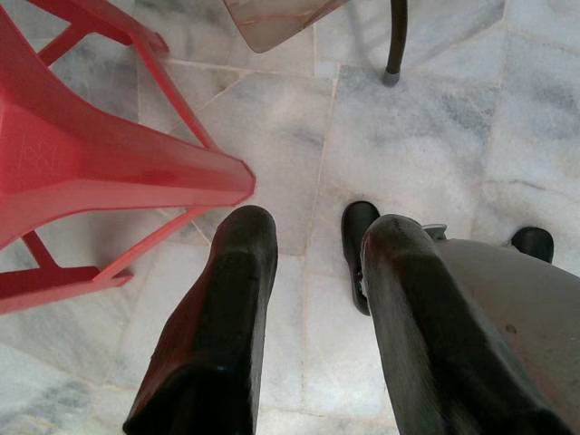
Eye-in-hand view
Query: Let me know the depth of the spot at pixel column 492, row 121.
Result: 62.7 cm
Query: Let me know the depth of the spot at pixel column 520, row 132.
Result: 62.5 cm
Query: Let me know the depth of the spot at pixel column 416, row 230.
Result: 9.4 cm
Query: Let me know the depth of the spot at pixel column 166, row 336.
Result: 6.3 cm
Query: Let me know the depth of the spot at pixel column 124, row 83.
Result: 67.2 cm
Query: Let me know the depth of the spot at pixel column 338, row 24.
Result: 63.3 cm
